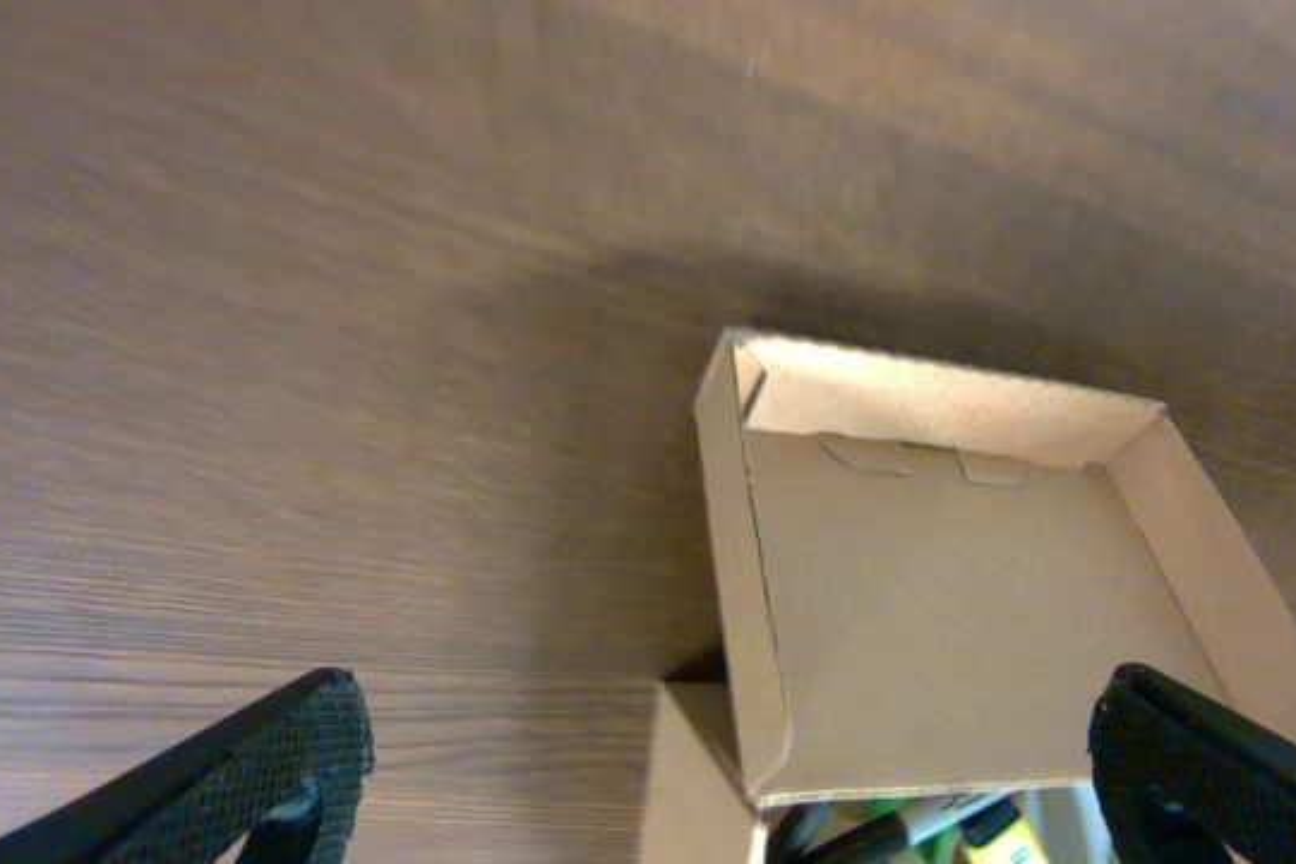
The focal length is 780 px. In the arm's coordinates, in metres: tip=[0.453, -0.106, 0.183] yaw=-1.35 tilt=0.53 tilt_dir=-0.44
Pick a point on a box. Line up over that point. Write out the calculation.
Box: pixel (978, 541)
Where the gripper would land: (554, 502)
Error right in the picture ≈ 0.151 m
Error up in the picture ≈ -0.014 m
Picture right, in the arm's axes = (cos(yaw), sin(yaw)) = (cos(-1.35), sin(-1.35)) = (0.219, -0.976)
Picture up, in the arm's axes = (-sin(yaw), cos(yaw)) = (0.976, 0.219)
Move = error right × picture right + error up × picture up = 0.151 × (0.219, -0.976) + (-0.014) × (0.976, 0.219) = (0.019, -0.150) m
New position = tip + move = (0.453, -0.106) + (0.019, -0.150) = (0.472, -0.256) m
Distance to move = √(0.019² + (-0.150)²) = 0.151 m
Lined up already (within 0.02 m)? 0.151 ≥ 0.02, so no
